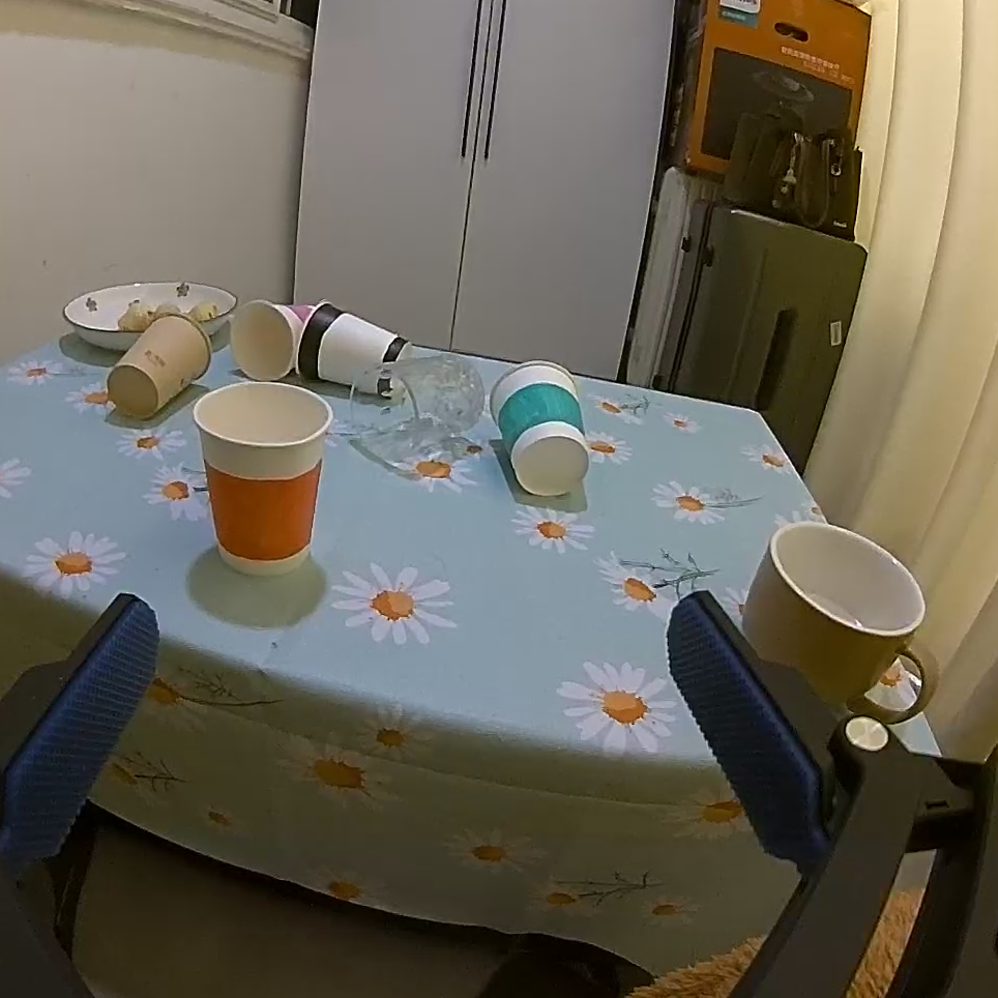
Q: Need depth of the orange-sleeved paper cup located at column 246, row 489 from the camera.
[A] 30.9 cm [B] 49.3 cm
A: A
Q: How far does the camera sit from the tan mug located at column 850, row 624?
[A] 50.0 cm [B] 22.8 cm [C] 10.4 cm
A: B
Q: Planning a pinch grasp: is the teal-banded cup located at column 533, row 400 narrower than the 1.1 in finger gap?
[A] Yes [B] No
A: B
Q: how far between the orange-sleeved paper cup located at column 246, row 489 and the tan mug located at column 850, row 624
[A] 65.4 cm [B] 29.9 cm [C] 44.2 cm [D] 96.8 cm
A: B
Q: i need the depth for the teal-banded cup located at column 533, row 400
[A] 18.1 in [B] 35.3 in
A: A
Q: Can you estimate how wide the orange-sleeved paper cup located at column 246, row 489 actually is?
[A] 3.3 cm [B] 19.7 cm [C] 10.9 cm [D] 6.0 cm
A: D
